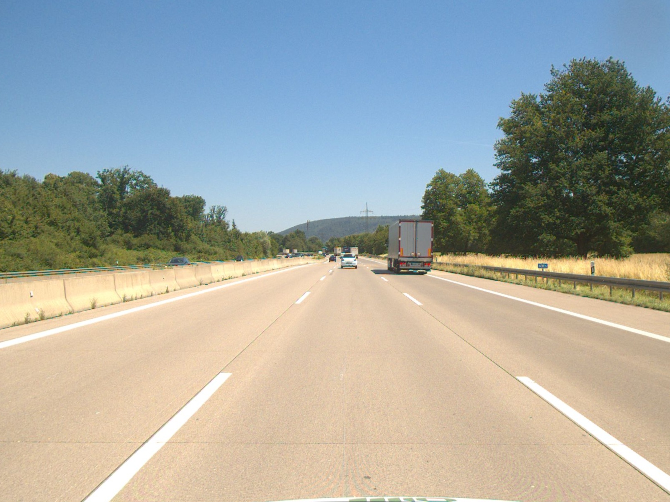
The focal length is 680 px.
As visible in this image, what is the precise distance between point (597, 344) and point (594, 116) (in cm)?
5666

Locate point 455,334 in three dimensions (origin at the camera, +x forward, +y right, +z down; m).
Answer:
(12.73, 2.29, 1.52)

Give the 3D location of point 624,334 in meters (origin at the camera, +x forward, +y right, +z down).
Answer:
(12.98, 5.67, 1.56)

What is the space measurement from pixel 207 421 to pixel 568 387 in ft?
13.7

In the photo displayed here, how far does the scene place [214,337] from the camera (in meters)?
12.2

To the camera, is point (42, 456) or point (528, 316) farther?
point (528, 316)

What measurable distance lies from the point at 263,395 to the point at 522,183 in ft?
194

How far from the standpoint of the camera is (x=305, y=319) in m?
15.5

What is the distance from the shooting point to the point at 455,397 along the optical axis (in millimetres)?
7135

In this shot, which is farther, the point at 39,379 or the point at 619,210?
the point at 619,210

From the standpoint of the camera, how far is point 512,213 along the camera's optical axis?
2420 inches

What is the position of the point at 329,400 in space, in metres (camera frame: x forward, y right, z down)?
(6.97, -0.05, 1.46)

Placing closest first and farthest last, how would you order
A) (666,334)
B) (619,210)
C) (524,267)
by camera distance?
(666,334)
(524,267)
(619,210)

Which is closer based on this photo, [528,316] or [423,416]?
[423,416]

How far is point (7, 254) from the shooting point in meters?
64.5

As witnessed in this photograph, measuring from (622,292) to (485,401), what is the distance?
21.6m

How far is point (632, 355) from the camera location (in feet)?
33.2

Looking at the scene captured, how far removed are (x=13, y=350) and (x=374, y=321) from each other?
293 inches

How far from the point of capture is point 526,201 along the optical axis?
2386 inches

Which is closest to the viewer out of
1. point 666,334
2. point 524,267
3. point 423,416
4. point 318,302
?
point 423,416

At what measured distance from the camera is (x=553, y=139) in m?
61.8

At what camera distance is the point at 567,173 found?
200 ft

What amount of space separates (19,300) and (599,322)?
12.6 m
